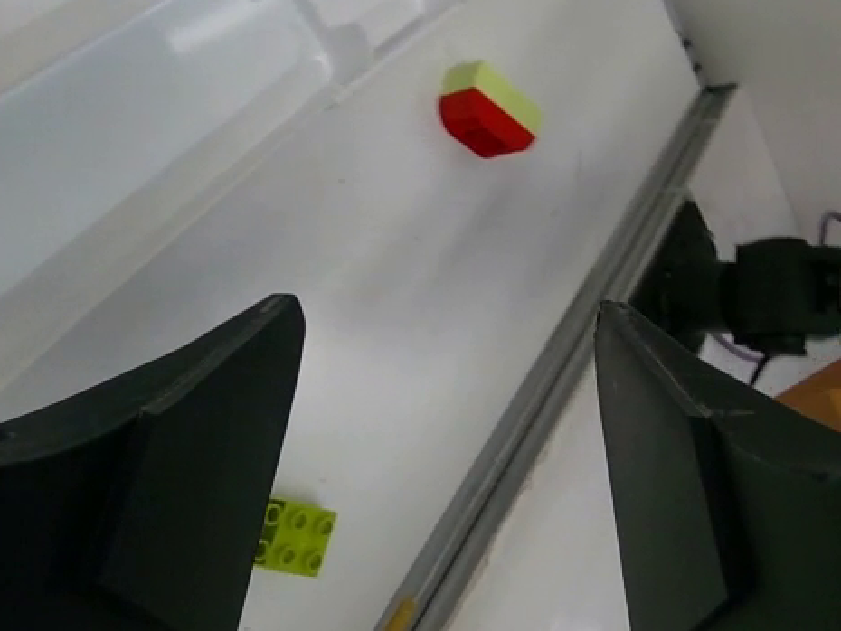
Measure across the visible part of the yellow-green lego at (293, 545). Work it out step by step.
Real size ≈ 3.1 cm
Endpoints: (287, 571), (303, 504)
Apparent size = √((303 − 287)² + (571 − 504)²) = 69 px
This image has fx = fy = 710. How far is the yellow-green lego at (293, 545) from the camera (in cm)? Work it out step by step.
Depth = focal length × real size / apparent size = 710 × 3.1 / 69 = 31.9 cm
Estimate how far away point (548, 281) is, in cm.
52.5
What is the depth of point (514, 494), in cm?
47.3
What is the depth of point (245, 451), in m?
0.115
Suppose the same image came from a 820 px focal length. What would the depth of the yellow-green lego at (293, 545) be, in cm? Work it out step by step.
Depth = focal length × real size / apparent size = 820 × 3.1 / 69 = 36.8 cm
